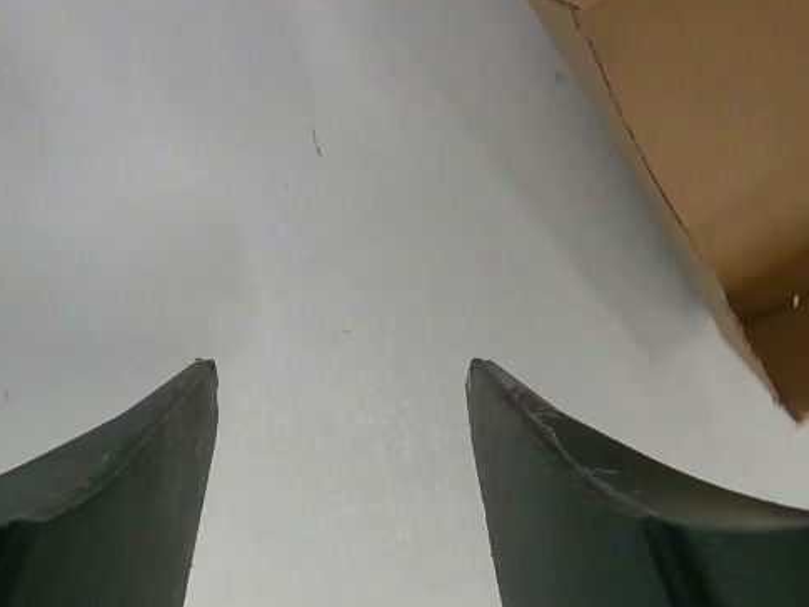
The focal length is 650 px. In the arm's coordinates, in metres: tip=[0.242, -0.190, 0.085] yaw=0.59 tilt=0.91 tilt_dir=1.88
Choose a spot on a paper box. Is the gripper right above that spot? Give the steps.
Paper box: pixel (743, 125)
Spot straight below the gripper: (270, 330)
Offset right in the image ≈ 0.167 m
Offset up in the image ≈ 0.072 m
Image right, in the arm's axes = (cos(yaw), sin(yaw)) = (cos(0.59), sin(0.59)) = (0.831, 0.556)
Image up, in the arm's axes = (-sin(yaw), cos(yaw)) = (-0.556, 0.831)
Move = offset right × image right + offset up × image up = 0.167 × (0.831, 0.556) + 0.072 × (-0.556, 0.831) = (0.099, 0.153) m
New position = tip + move = (0.242, -0.190) + (0.099, 0.153) = (0.341, -0.037) m
Distance to move = √(0.099² + 0.153²) = 0.182 m
Lined up (within 0.02 m)? 0.182 ≥ 0.02, so no
